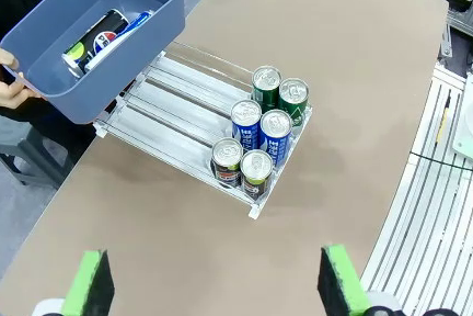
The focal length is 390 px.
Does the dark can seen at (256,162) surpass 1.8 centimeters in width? yes
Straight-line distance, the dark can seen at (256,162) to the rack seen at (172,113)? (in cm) 26.3 centimeters
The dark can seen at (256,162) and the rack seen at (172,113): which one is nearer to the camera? the dark can
